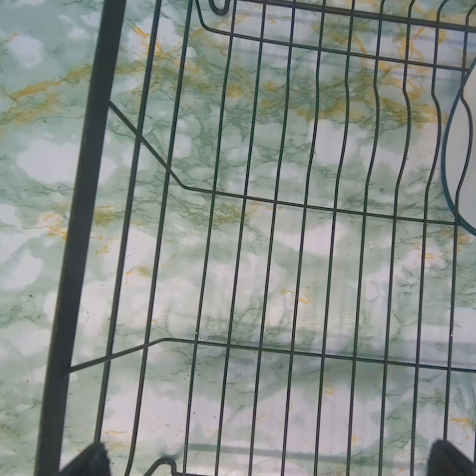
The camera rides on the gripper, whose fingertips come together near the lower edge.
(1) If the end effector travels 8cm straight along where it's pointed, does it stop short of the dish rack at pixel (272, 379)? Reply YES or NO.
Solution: YES
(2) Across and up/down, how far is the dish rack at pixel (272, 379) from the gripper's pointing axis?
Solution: right 0.9cm, then down 11.5cm
